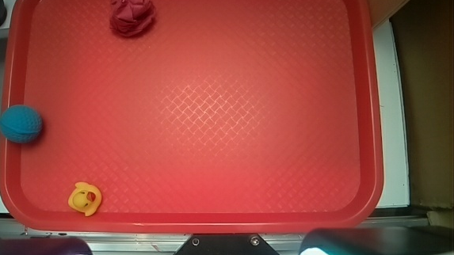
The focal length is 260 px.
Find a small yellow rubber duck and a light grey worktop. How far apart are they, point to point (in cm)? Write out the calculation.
Small yellow rubber duck: at (85, 199), depth: about 26.3 cm
Light grey worktop: at (392, 124), depth: about 28.5 cm
Gap in the image plane: about 34.8 cm
Depth gap = 28.5 - 26.3 = 2.2 cm
Distance = sqrt(gap in the image plane^2 + depth gap^2) = sqrt(34.8^2 + 2.2^2) = 34.9 cm
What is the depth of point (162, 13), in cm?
29.4
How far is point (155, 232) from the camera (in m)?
0.26
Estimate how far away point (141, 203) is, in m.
0.28
